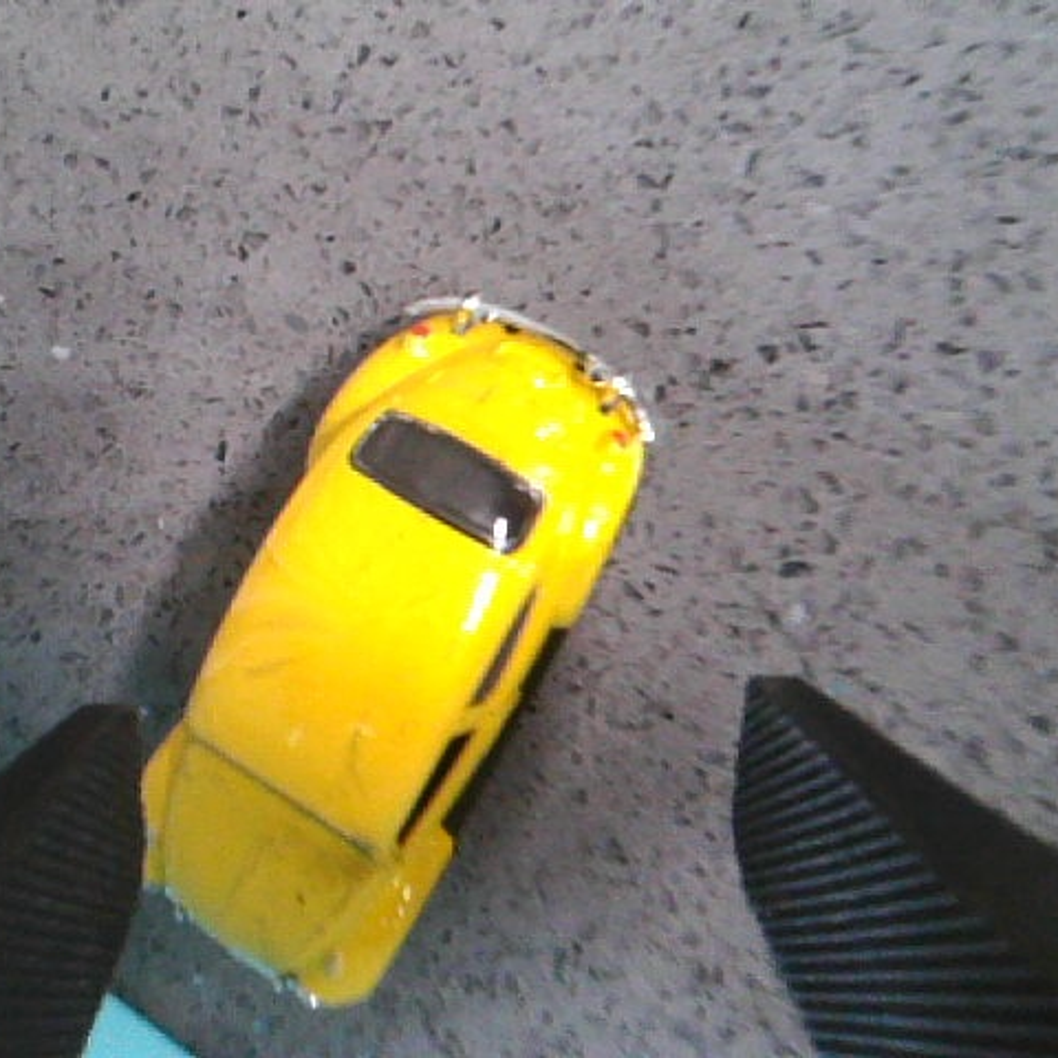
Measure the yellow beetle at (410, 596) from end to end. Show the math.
True span ≈ 10.6 cm
Edge pixels: (232, 951), (545, 329)
Span in the image = √((545 - 232)² + (951 - 329)²) = 696 px
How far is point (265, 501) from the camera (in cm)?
18.5
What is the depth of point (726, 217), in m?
0.163
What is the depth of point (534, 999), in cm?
17.9
